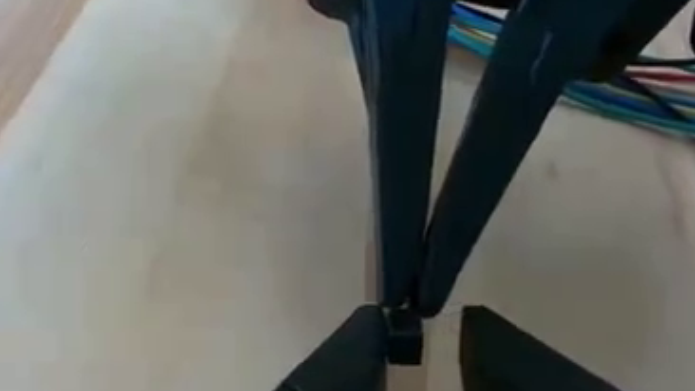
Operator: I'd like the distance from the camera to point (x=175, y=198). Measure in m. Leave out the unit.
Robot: 0.18
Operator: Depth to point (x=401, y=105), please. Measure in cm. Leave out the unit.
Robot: 10
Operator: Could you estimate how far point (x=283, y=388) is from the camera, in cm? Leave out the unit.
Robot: 7
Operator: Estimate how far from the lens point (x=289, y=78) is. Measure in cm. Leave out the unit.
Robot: 22
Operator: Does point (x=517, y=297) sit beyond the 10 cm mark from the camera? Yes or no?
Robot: yes
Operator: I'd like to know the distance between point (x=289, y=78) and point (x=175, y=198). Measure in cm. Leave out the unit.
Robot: 7
